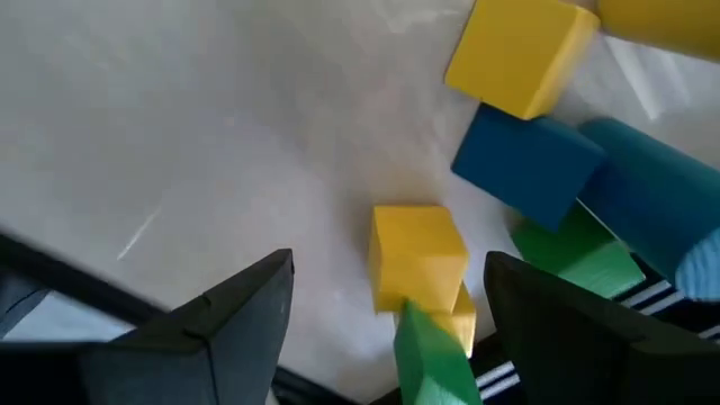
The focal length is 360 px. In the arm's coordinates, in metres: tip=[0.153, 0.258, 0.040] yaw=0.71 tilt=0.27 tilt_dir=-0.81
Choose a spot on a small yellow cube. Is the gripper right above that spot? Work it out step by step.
Small yellow cube: pixel (419, 253)
Going straight down, the gripper lands at: (383, 180)
Offset right in the image ≈ 0.010 m
Offset up in the image ≈ -0.007 m
Image right, in the arm's axes = (cos(yaw), sin(yaw)) = (cos(0.71), sin(0.71)) = (0.758, 0.652)
Image up, in the arm's axes = (-sin(yaw), cos(yaw)) = (-0.652, 0.758)
Move = offset right * image right + offset up * image up = 0.010 * (0.758, 0.652) + (-0.007) * (-0.652, 0.758) = (0.012, 0.001) m
Target = tip + move = (0.153, 0.258) + (0.012, 0.001) = (0.165, 0.259) m
Length of the move = sqrt(0.012^2 + 0.001^2) = 0.012 m
Lined up (within 0.02 m)? 0.012 < 0.02, so yes
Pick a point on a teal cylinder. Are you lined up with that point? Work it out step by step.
Teal cylinder: pixel (664, 208)
Going straight down, the gripper lands at: (383, 180)
Offset right in the image ≈ 0.075 m
Offset up in the image ≈ 0.018 m, after correcting for the viewing angle (in raw pixels, the point is below the landing spot)
Image right, in the arm's axes = (cos(yaw), sin(yaw)) = (cos(0.71), sin(0.71)) = (0.758, 0.652)
Image up, in the arm's axes = (-sin(yaw), cos(yaw)) = (-0.652, 0.758)
Move = offset right * image right + offset up * image up = 0.075 * (0.758, 0.652) + 0.018 * (-0.652, 0.758) = (0.045, 0.063) m
Target = tip + move = (0.153, 0.258) + (0.045, 0.063) = (0.198, 0.321) m
Length of the move = sqrt(0.045^2 + 0.063^2) = 0.077 m
Lined up (within 0.02 m)? 0.077 >= 0.02, so no
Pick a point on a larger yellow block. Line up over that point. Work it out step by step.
Larger yellow block: pixel (520, 54)
Going straight down, the gripper lands at: (383, 180)
Offset right in the image ≈ 0.039 m
Offset up in the image ≈ 0.051 m
Image right, in the arm's axes = (cos(yaw), sin(yaw)) = (cos(0.71), sin(0.71)) = (0.758, 0.652)
Image up, in the arm's axes = (-sin(yaw), cos(yaw)) = (-0.652, 0.758)
Move = offset right * image right + offset up * image up = 0.039 * (0.758, 0.652) + 0.051 * (-0.652, 0.758) = (-0.004, 0.064) m
Target = tip + move = (0.153, 0.258) + (-0.004, 0.064) = (0.149, 0.322) m
Length of the move = sqrt((-0.004)^2 + 0.064^2) = 0.064 m
Lined up before moving (within 0.02 m)? 0.064 >= 0.02, so no
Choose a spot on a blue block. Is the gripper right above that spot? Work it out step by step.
Blue block: pixel (527, 164)
Going straight down, the gripper lands at: (383, 180)
Offset right in the image ≈ 0.047 m
Offset up in the image ≈ 0.018 m
Image right, in the arm's axes = (cos(yaw), sin(yaw)) = (cos(0.71), sin(0.71)) = (0.758, 0.652)
Image up, in the arm's axes = (-sin(yaw), cos(yaw)) = (-0.652, 0.758)
Move = offset right * image right + offset up * image up = 0.047 * (0.758, 0.652) + 0.018 * (-0.652, 0.758) = (0.024, 0.044) m
Target = tip + move = (0.153, 0.258) + (0.024, 0.044) = (0.177, 0.302) m
Length of the move = sqrt(0.024^2 + 0.044^2) = 0.050 m
Lined up (within 0.02 m)? 0.050 >= 0.02, so no
